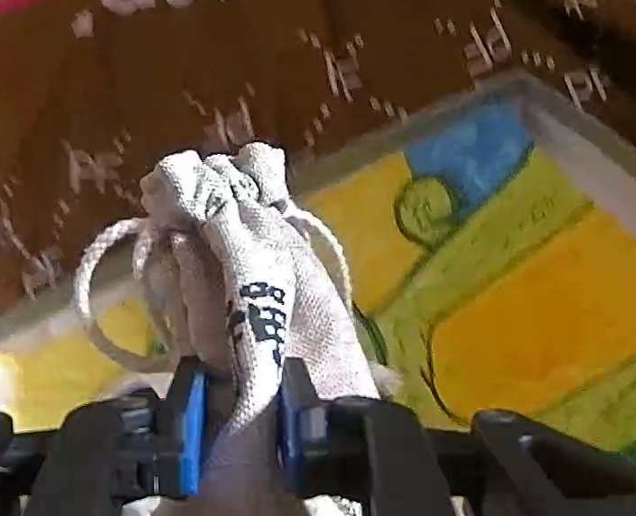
Query: Now find how far the small grey drawstring pouch at (x=244, y=246) is from the spot at (x=589, y=191). Answer in a sentence.
Result: From the spot at (x=589, y=191) to the small grey drawstring pouch at (x=244, y=246) it is 232 mm.
Query: Along the viewing direction, how far away is the small grey drawstring pouch at (x=244, y=246)? Answer in a sentence.
Result: The small grey drawstring pouch at (x=244, y=246) appears at a camera distance of 149 mm.
Query: Is it more than 600 mm from the camera to the spot at (x=169, y=86)?
Result: nope
Query: Distance, the spot at (x=574, y=482) to the spot at (x=425, y=101)? Answer in a sentence.
Result: Going straight from the spot at (x=574, y=482) to the spot at (x=425, y=101) covers 329 mm.
Query: Taking depth into account, what's the distance between the spot at (x=293, y=88) and the spot at (x=438, y=354)? Answer in a sentence.
Result: The spot at (x=293, y=88) and the spot at (x=438, y=354) sit about 194 mm from each other.
Query: So how far away from us is the spot at (x=438, y=354) in this picture? Answer in a sentence.
Result: The spot at (x=438, y=354) lies at roughly 292 mm from the camera.
